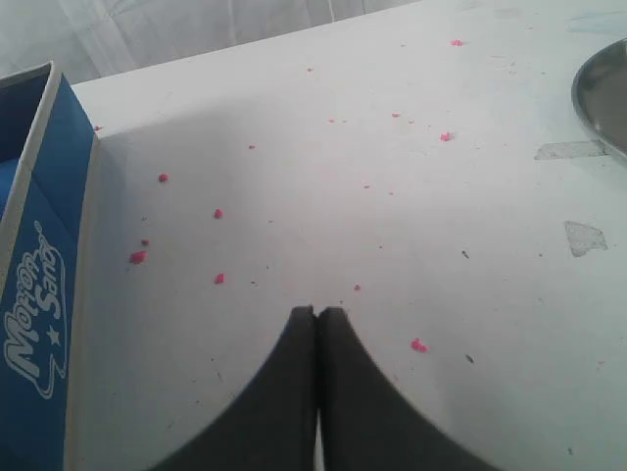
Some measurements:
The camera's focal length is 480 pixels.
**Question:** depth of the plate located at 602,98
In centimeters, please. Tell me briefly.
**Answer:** The plate located at 602,98 is at a depth of 40.5 cm.

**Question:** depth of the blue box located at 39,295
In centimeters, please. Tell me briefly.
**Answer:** The blue box located at 39,295 is at a depth of 27.9 cm.

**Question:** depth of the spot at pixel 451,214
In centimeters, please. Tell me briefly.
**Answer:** The spot at pixel 451,214 is at a depth of 34.3 cm.

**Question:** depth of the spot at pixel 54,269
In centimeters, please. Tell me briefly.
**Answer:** The spot at pixel 54,269 is at a depth of 31.5 cm.

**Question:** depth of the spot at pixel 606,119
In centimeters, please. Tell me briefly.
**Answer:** The spot at pixel 606,119 is at a depth of 38.4 cm.

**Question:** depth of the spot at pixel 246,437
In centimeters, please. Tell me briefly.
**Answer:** The spot at pixel 246,437 is at a depth of 6.6 cm.

